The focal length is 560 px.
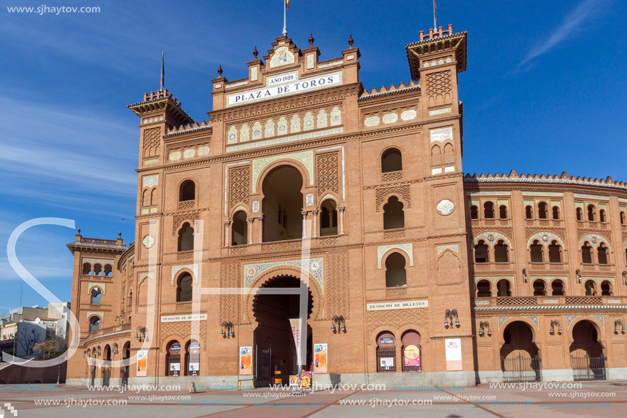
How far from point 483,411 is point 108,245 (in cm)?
5393

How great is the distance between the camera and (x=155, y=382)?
120 feet

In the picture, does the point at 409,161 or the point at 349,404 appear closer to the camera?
the point at 349,404

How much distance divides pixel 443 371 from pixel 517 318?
733cm

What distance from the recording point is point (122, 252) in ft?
205

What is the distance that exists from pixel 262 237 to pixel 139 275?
9.49 meters

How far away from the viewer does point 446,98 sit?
34.3 metres

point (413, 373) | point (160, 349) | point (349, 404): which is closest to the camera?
point (349, 404)

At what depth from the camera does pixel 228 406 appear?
21531mm

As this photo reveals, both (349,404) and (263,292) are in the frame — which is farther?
(263,292)

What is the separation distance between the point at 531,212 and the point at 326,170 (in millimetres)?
16368

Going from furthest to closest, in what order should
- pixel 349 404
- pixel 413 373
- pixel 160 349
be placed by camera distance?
pixel 160 349 > pixel 413 373 > pixel 349 404

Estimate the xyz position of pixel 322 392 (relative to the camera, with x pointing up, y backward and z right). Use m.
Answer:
(-9.43, -29.03, 0.46)

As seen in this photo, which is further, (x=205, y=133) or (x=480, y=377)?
(x=205, y=133)

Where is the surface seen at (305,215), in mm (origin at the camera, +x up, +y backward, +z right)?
(-389, -35656, -475)

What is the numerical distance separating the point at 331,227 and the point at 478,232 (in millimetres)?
10768

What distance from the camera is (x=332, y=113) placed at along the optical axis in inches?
1448

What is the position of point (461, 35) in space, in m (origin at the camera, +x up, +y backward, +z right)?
(10.52, -34.31, 9.03)

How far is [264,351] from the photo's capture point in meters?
36.9

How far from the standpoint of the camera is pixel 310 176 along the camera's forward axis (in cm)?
3638

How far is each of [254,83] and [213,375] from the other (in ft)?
64.6

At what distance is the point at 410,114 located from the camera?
115 feet

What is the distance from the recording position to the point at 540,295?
119 ft
